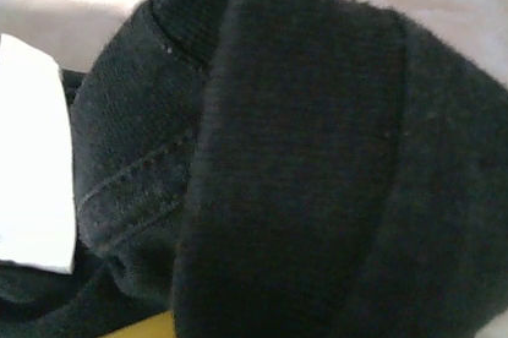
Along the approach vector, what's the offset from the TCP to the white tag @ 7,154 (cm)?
1.6 centimetres
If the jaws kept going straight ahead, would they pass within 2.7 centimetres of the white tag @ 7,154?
no
